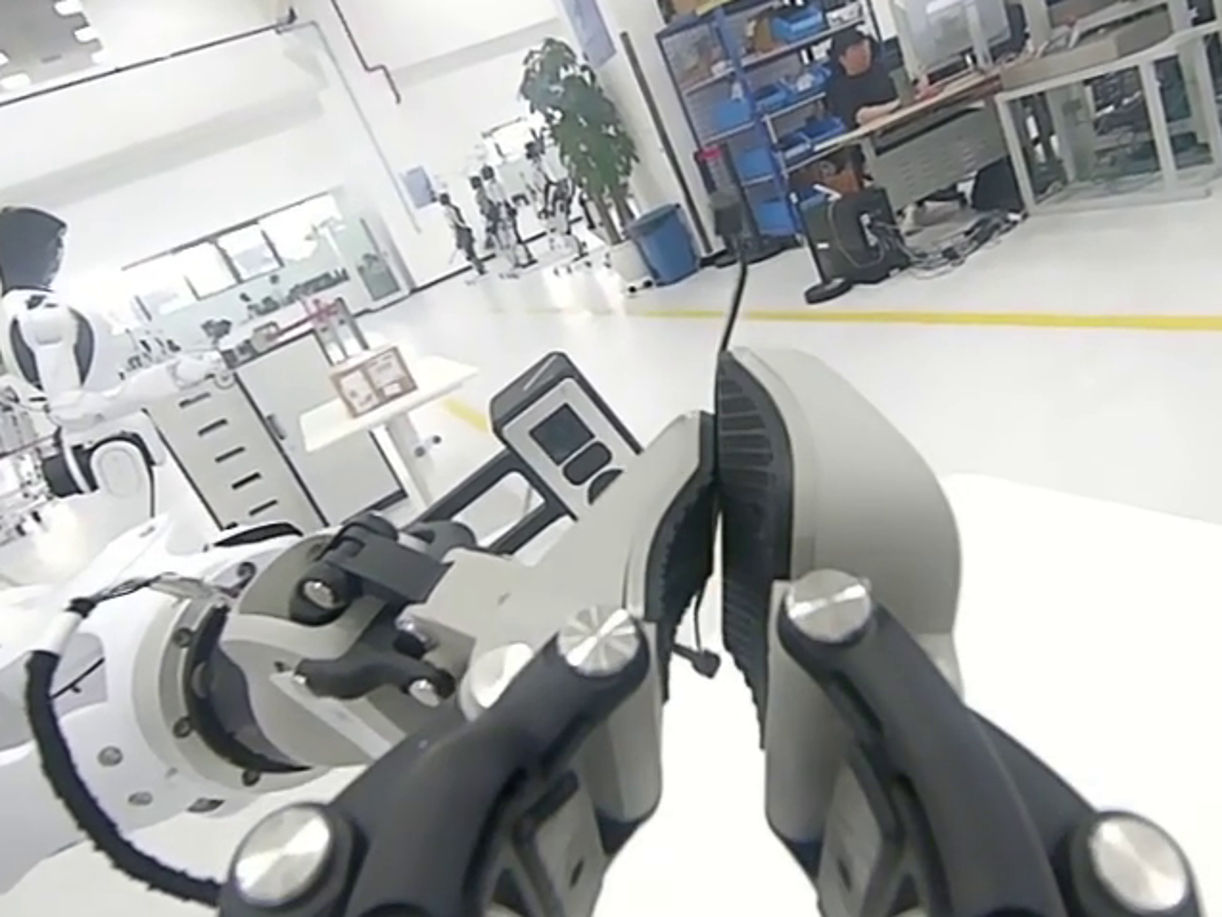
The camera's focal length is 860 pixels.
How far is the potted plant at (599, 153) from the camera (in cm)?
531.7
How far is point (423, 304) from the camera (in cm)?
657.3
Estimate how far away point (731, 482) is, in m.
0.114
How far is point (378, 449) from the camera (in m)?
3.250
